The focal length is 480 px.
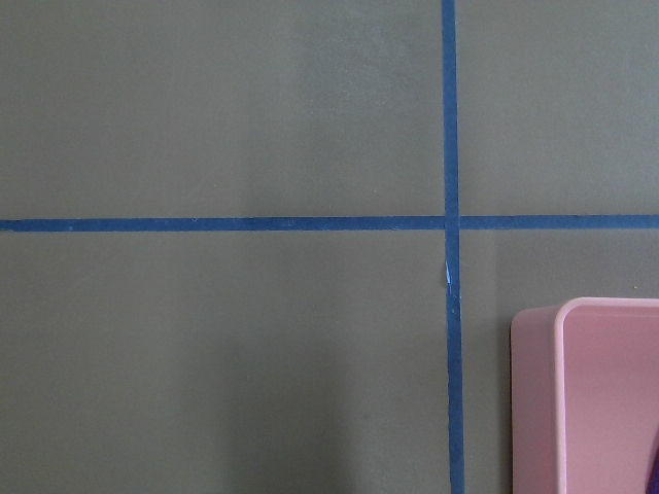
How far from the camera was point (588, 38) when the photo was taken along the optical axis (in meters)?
0.352

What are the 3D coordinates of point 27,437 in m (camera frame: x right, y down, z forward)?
(-0.225, 0.143, 0.351)

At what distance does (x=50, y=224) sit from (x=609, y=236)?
414mm

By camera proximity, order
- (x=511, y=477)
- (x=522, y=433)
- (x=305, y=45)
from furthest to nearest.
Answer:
(x=305, y=45), (x=511, y=477), (x=522, y=433)

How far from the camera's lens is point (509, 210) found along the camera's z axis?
34.5 centimetres

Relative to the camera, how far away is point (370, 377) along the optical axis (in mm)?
340

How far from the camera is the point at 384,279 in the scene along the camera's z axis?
346 millimetres

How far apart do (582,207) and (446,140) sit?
0.108 m

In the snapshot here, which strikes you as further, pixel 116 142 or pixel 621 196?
pixel 116 142

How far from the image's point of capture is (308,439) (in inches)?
13.33

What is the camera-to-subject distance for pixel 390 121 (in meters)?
0.356

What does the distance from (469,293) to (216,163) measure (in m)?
0.211

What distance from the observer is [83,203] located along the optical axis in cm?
36.6

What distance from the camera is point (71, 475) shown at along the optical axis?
34.7 centimetres

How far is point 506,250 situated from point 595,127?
0.368 feet

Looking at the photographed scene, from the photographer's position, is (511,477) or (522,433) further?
(511,477)

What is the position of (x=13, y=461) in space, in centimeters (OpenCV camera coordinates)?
(-23.5, 16.0, 35.0)

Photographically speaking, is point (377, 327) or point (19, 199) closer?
point (377, 327)

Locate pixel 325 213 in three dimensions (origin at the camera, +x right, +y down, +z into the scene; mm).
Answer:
(-4, -24, 353)

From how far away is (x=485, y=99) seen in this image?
1.158 ft

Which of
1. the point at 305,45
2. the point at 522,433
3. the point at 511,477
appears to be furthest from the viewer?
the point at 305,45

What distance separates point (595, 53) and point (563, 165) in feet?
0.291

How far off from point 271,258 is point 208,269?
0.048 meters
